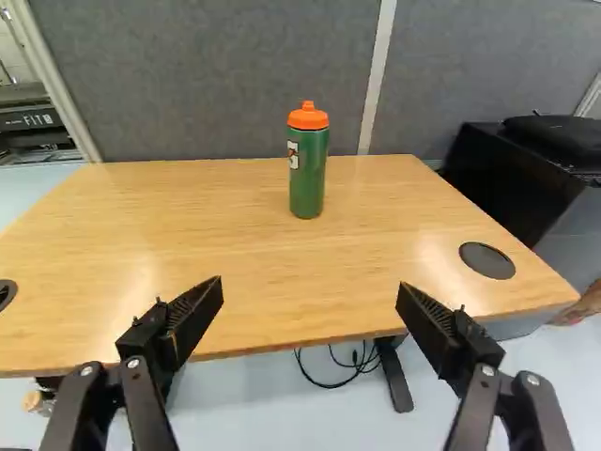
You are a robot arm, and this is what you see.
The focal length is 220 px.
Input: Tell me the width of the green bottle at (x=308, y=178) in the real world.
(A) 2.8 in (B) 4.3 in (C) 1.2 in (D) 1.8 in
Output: A
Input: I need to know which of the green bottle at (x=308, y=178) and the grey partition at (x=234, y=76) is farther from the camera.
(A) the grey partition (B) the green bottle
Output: A
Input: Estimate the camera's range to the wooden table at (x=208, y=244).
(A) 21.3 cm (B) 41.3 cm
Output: B
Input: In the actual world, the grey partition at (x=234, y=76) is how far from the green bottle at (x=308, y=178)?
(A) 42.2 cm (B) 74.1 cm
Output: A
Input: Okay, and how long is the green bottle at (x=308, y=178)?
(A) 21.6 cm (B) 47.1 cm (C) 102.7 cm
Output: A
